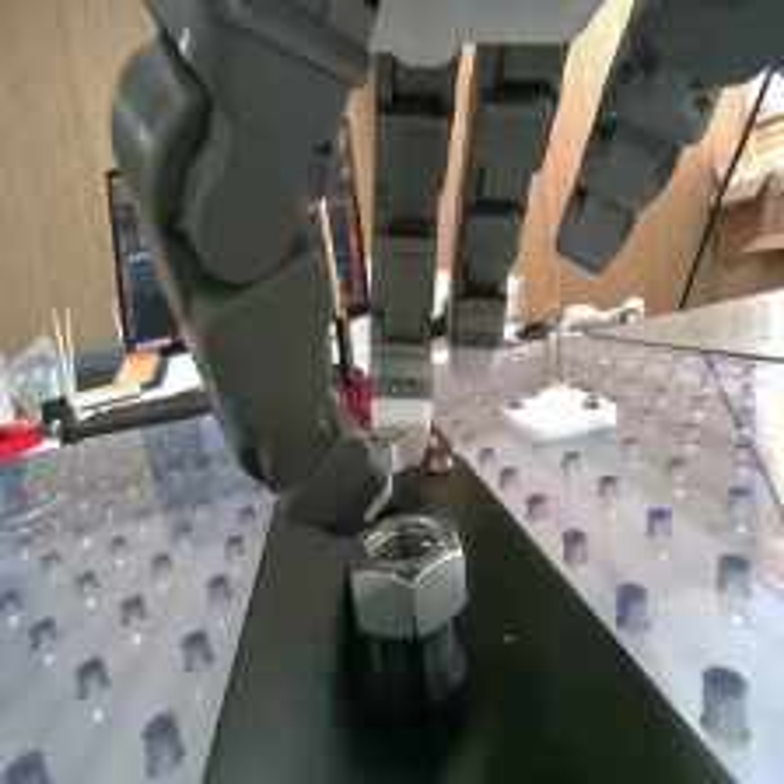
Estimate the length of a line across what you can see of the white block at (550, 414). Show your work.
True span ≈ 4.2 cm
Edge pixels: (509, 425), (607, 401)
Span in the image = √((607 - 509)² + (425 - 401)²) = 101 px
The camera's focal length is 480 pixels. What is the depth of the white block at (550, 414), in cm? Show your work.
Depth = focal length · true span / span in the image = 480 · 4.2 / 101 = 20.0 cm
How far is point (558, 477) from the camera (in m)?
0.164
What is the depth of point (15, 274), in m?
2.452
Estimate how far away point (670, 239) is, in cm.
284.4
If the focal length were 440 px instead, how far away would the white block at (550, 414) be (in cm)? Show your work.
Depth = focal length · true span / span in the image = 440 · 4.2 / 101 = 18.3 cm
